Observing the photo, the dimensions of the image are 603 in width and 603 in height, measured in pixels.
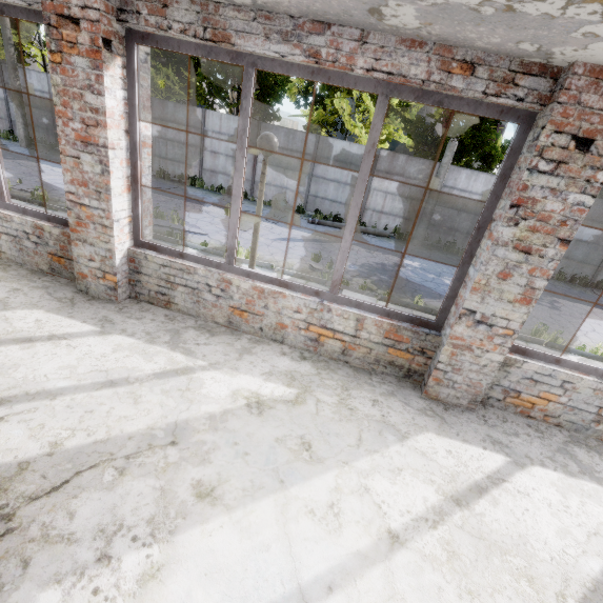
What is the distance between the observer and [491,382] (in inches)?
148

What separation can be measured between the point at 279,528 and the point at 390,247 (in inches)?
550

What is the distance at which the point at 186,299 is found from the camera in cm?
433

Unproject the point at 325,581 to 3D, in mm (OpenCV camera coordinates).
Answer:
(150, 1711, 1988)

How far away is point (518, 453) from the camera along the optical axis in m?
3.27

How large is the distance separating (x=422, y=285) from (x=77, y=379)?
10168mm

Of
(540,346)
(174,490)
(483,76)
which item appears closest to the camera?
(174,490)

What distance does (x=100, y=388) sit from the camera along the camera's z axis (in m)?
3.04

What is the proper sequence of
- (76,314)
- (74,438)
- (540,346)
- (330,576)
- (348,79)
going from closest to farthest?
1. (330,576)
2. (74,438)
3. (348,79)
4. (76,314)
5. (540,346)

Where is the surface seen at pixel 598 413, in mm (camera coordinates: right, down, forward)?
(3272, 1234, 3584)

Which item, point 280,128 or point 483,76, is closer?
point 483,76

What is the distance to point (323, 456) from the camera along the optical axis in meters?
2.82

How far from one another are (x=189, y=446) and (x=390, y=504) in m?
1.64

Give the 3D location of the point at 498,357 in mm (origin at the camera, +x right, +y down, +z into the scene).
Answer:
(2041, 584, 3417)

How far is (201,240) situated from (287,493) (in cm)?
959

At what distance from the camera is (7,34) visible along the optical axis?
16820 mm

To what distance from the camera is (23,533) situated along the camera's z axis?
195 centimetres

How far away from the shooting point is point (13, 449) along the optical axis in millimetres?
2392

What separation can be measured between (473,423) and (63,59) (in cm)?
549

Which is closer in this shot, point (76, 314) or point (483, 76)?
point (483, 76)

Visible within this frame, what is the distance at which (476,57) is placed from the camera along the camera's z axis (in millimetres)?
2743

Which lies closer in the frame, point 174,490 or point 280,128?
point 174,490

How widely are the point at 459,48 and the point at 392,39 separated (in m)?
0.54
